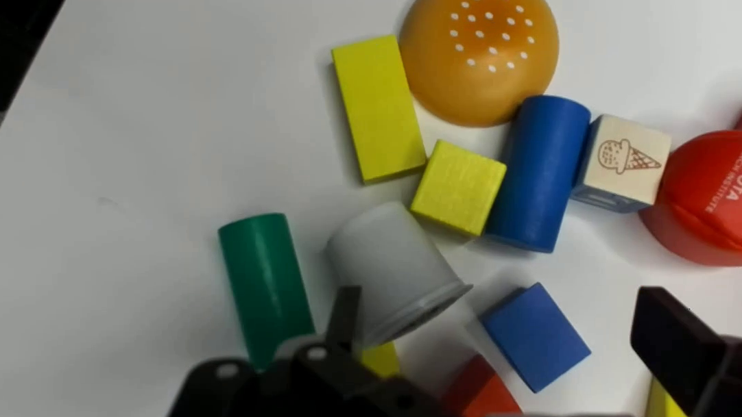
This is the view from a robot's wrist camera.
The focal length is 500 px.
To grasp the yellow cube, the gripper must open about 0.032 m.
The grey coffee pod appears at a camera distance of 0.185 m.
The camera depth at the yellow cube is 0.212 m.
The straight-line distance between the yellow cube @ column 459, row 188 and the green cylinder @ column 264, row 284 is 0.089 m.
